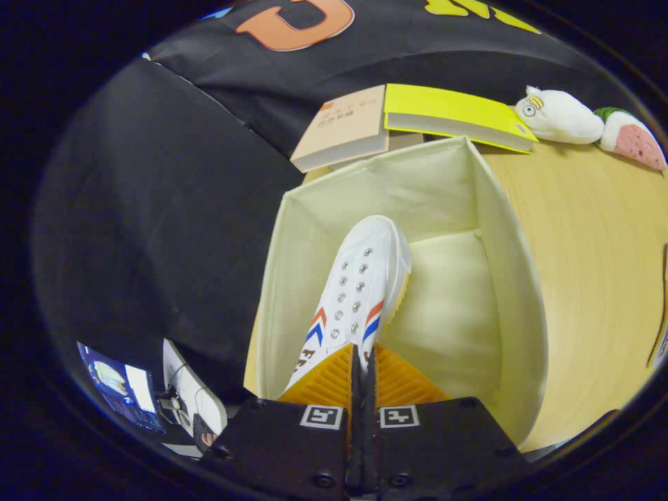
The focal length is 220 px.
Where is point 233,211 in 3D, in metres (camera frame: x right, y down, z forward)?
(-0.346, -0.149, 0.699)

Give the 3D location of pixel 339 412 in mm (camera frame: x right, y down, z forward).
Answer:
(-1, 66, 60)

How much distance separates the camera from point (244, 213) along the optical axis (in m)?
0.728

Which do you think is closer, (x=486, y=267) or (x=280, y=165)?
(x=486, y=267)

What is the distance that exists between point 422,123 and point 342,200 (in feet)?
0.667

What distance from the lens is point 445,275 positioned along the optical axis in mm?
248

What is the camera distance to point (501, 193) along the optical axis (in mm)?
102

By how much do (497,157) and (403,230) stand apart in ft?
0.849

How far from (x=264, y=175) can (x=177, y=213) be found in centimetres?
33.8

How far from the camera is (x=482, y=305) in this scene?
0.207 meters

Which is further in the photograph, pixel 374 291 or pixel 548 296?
pixel 548 296

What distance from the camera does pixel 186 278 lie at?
0.642 metres

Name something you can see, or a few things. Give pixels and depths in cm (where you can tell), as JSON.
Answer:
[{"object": "white sneaker", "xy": [359, 285], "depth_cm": 15.3}, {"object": "cream fabric storage box", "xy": [512, 278]}, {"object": "wooden table", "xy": [595, 229]}]

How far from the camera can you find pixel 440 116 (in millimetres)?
241

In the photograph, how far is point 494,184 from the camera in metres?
0.107

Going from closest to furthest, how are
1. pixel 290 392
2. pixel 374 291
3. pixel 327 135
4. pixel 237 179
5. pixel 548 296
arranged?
pixel 290 392 < pixel 374 291 < pixel 548 296 < pixel 327 135 < pixel 237 179

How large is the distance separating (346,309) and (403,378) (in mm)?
70

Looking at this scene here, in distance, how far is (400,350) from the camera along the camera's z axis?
0.791ft
